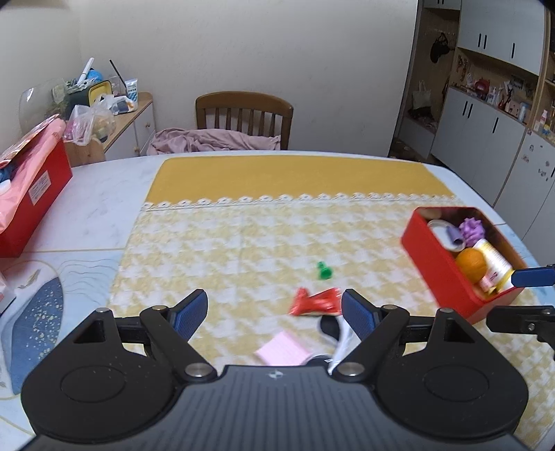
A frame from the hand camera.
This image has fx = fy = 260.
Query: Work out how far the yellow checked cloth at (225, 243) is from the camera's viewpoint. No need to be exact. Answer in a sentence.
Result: In this image, the depth of the yellow checked cloth at (225, 243) is roughly 14 in.
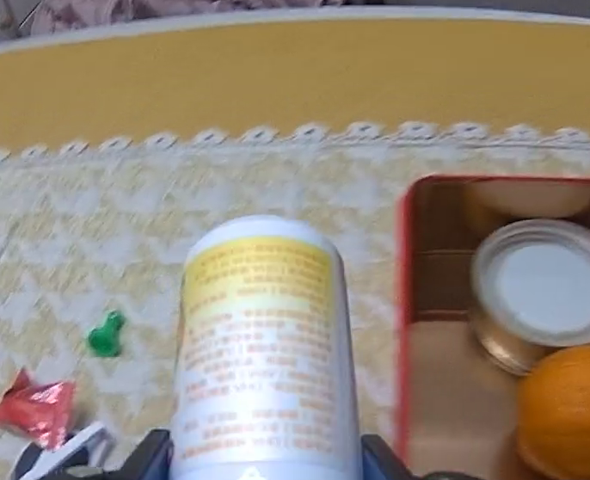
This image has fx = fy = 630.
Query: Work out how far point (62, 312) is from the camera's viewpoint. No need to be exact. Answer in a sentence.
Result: In this image, the depth of point (62, 312) is roughly 14 in.
